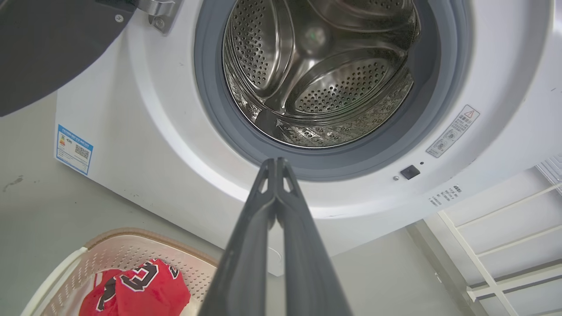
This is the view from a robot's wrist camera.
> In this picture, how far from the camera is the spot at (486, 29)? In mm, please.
221
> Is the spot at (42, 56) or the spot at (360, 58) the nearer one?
spot at (42, 56)
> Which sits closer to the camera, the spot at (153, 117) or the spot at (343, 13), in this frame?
spot at (153, 117)
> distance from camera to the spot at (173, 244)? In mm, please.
374
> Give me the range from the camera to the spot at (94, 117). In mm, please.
348
